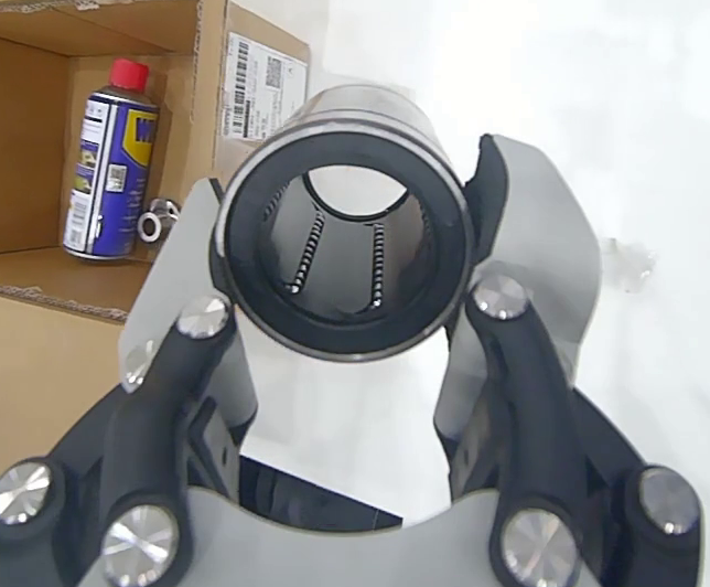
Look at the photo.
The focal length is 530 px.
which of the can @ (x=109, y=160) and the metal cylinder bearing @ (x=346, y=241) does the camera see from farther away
It's the can.

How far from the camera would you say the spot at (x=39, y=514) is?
It's roughly 7.4 centimetres from the lens.

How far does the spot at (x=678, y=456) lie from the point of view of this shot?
Estimated at 41.5 centimetres.

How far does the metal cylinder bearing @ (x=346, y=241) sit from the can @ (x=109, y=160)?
Best guess: 42.1 centimetres.

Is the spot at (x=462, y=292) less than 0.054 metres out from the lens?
nope

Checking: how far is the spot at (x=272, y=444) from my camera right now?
Looks like 53.9 centimetres.

